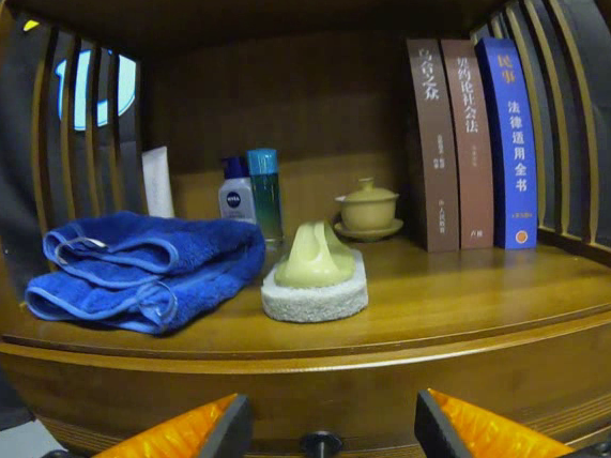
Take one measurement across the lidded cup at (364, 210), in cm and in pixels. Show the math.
Actual size: about 6.9 cm
Edges: (339, 210), (396, 210)
Size in the image = 396 - 339 = 57 px
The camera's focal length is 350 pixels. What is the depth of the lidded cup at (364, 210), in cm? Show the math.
Depth = focal length * actual size / size in the image = 350 * 6.9 / 57 = 42.4 cm
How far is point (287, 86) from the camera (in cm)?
46.0
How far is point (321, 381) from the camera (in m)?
0.168
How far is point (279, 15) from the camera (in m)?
0.358
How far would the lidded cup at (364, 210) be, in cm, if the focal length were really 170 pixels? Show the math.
Depth = focal length * actual size / size in the image = 170 * 6.9 / 57 = 20.6 cm
